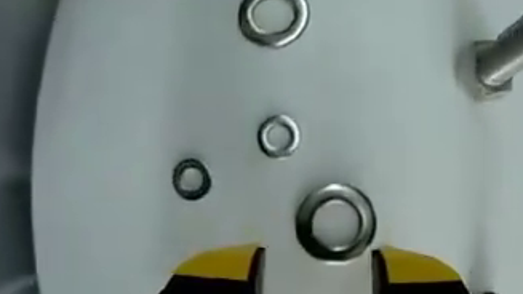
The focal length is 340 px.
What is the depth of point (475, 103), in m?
0.16
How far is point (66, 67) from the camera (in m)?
0.16
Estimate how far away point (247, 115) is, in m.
0.15
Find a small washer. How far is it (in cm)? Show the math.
Location: (255, 34)
Opposite edges: (239, 15), (307, 15)
Size in pixels = 307 - 239 = 68 px
Actual size: about 3.4 cm
Depth = focal length * actual size / size in pixels = 340 * 3.4 / 68 = 17.0 cm
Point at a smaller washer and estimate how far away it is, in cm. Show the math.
Location: (277, 125)
Opposite edges: (279, 115), (279, 157)
Size in pixels = 157 - 115 = 42 px
Actual size: about 1.9 cm
Depth = focal length * actual size / size in pixels = 340 * 1.9 / 42 = 15.4 cm
